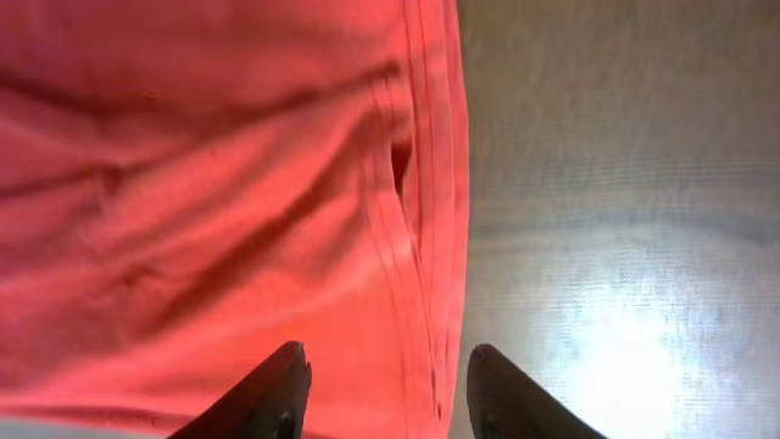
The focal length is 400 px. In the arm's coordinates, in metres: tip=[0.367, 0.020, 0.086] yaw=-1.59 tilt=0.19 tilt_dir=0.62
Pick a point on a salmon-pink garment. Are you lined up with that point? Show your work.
Salmon-pink garment: pixel (234, 166)
Where the gripper would land: (410, 240)
Error right in the picture ≈ -0.081 m
Error up in the picture ≈ 0.033 m
Picture right, in the arm's axes = (cos(yaw), sin(yaw)) = (cos(-1.59), sin(-1.59)) = (-0.019, -1.000)
Picture up, in the arm's axes = (-sin(yaw), cos(yaw)) = (1.000, -0.019)
Move = error right × picture right + error up × picture up = -0.081 × (-0.019, -1.000) + 0.033 × (1.000, -0.019) = (0.035, 0.080) m
New position = tip + move = (0.367, 0.020) + (0.035, 0.080) = (0.402, 0.100) m
Length of the move = √(0.035² + 0.080²) = 0.087 m
Lined up (within 0.02 m)? 0.087 ≥ 0.02, so no
